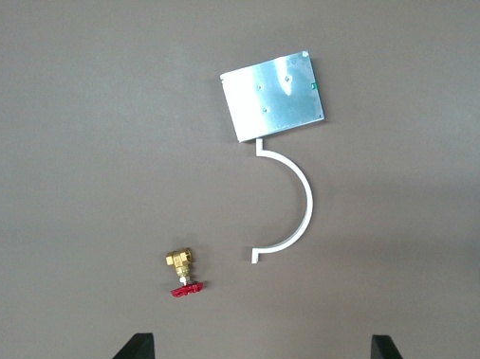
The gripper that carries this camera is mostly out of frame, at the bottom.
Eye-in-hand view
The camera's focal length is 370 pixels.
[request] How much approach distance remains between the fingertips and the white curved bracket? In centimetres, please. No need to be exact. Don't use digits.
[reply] forty-one centimetres
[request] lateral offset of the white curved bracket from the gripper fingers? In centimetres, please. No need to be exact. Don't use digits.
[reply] three centimetres to the left
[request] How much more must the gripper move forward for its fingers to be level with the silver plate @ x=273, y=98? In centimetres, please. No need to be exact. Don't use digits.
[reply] thirty-eight centimetres
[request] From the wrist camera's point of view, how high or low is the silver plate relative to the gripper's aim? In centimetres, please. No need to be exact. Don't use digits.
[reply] twenty centimetres up
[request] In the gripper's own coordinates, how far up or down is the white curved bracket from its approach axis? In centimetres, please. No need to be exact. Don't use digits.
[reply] thirteen centimetres up
